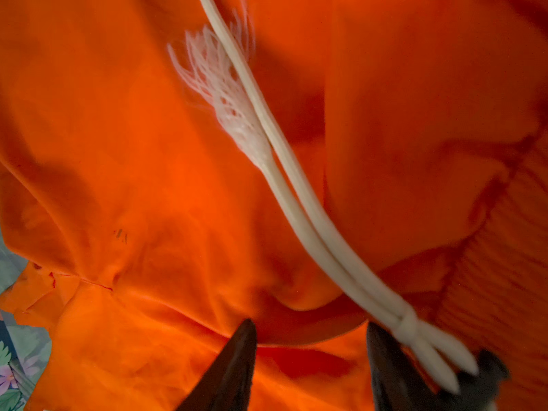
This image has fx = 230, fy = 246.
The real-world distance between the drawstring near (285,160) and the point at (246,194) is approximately 2 cm.
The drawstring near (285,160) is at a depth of 8 cm.
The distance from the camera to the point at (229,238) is 10 cm.
